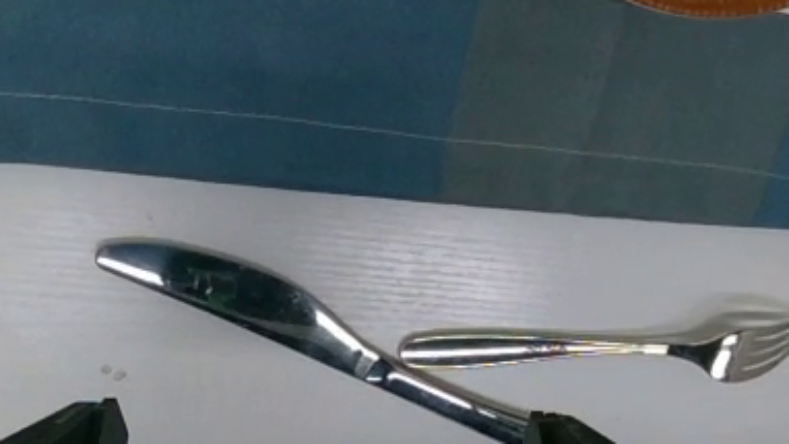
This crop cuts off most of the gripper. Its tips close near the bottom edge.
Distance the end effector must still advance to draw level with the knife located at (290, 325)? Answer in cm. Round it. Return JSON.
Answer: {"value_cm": 11}
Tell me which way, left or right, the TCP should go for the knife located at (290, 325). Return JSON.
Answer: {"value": "left"}
